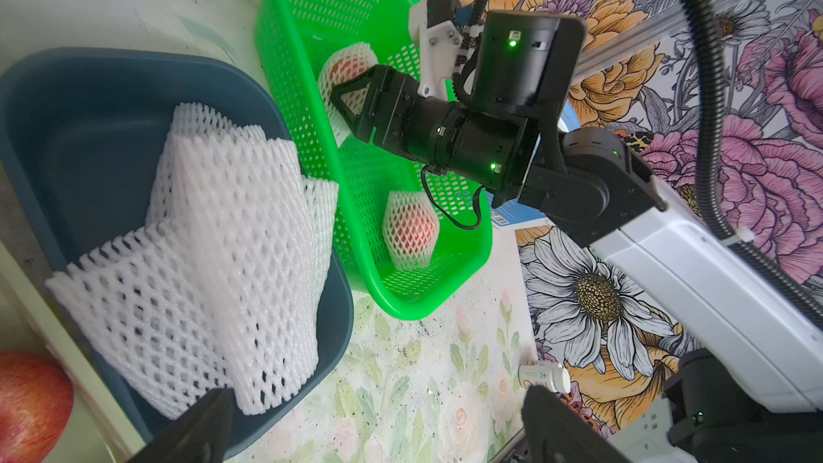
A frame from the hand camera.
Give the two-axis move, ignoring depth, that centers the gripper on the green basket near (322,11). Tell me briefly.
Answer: Translate 72 mm to the left and 150 mm up.
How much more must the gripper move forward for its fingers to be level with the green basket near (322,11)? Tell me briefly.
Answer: Approx. 392 mm.
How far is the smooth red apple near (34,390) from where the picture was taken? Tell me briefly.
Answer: 144 mm.
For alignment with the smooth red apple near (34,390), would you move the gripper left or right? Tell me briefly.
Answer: From what I can see, left.
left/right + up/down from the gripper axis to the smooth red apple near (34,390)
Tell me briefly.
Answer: Shift 165 mm to the left and 39 mm down.
